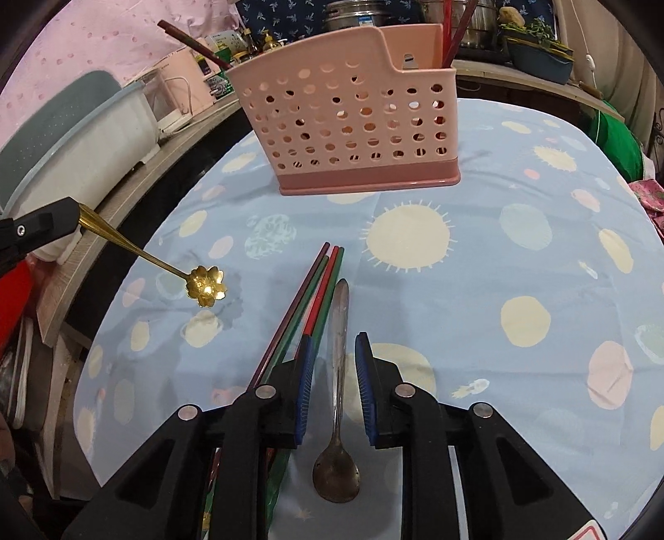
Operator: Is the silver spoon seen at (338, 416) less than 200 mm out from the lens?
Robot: yep
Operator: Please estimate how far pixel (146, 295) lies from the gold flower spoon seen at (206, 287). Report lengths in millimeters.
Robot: 159 mm
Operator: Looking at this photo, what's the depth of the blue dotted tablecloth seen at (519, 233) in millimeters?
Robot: 154 mm
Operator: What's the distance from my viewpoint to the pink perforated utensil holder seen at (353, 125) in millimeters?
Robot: 178 mm
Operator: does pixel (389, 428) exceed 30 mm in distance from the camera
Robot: yep
